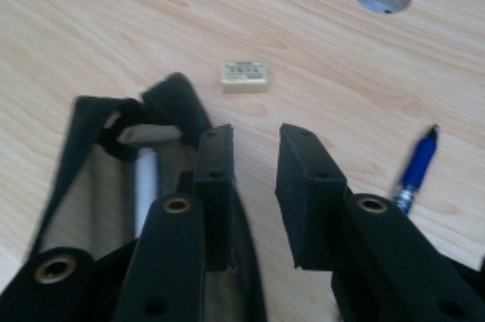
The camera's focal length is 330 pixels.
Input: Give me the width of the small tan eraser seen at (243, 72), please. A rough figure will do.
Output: 23 mm
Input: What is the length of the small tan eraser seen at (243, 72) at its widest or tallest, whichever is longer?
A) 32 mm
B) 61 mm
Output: A
